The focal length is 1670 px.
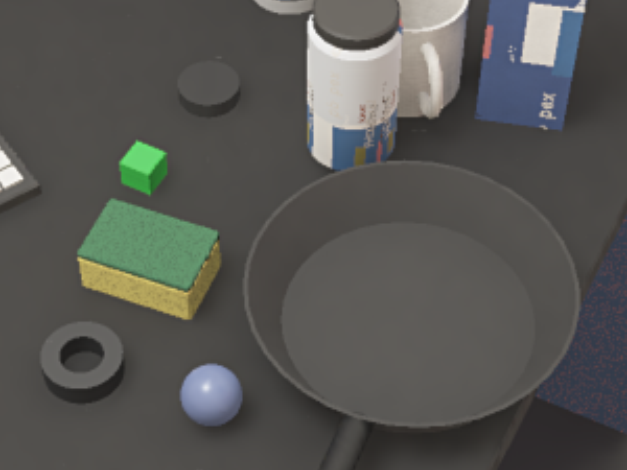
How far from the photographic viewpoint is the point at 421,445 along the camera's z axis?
1158 millimetres

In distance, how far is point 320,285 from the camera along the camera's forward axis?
1.24 m

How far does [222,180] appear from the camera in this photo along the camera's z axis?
1.31 metres

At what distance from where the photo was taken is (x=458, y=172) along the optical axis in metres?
1.26

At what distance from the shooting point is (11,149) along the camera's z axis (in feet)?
4.31

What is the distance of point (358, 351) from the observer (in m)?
1.20

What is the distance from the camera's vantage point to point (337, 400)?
1.18m

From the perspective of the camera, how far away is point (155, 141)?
133.8 cm
